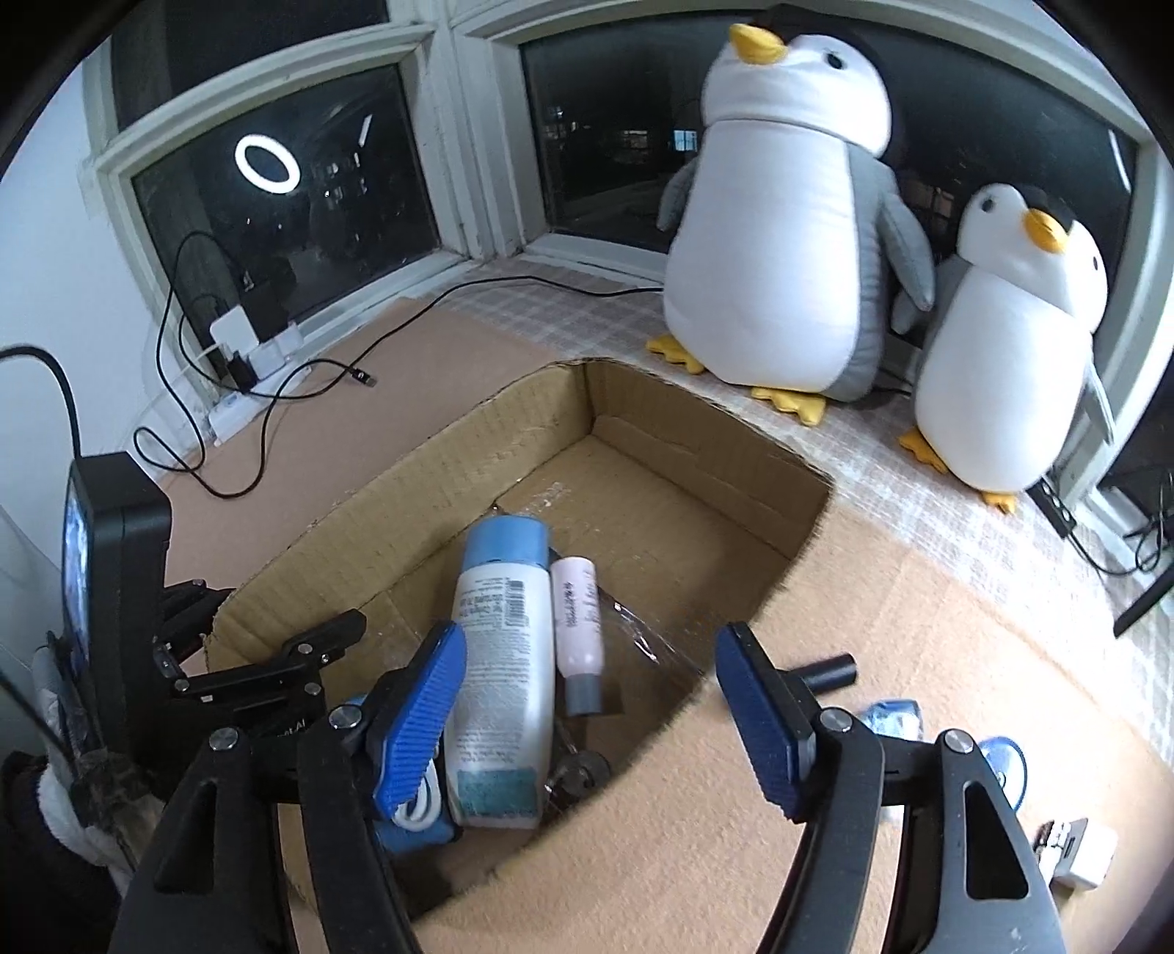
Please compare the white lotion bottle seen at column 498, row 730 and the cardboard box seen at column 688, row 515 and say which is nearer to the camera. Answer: the white lotion bottle
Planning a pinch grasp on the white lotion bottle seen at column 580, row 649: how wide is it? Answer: 1.9 centimetres
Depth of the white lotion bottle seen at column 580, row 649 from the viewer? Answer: 18.3 centimetres
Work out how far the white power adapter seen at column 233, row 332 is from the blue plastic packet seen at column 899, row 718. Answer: 62.2 centimetres
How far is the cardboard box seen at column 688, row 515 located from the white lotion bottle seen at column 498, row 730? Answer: 14.7 centimetres
